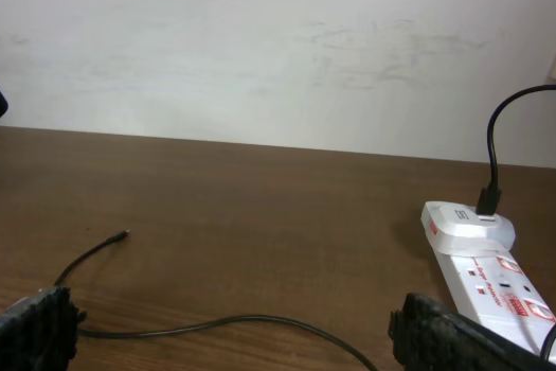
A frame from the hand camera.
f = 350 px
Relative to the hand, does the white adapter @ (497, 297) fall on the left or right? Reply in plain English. Compared with the jaws, the white adapter @ (497, 297) is off to the right.
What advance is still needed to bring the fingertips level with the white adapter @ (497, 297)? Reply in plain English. The remaining forward travel before the fingers are even with the white adapter @ (497, 297) is 14.6 centimeters.
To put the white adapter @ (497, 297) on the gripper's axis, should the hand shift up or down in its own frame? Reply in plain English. In gripper coordinates, pointing straight at the white adapter @ (497, 297) requires the gripper to move down.
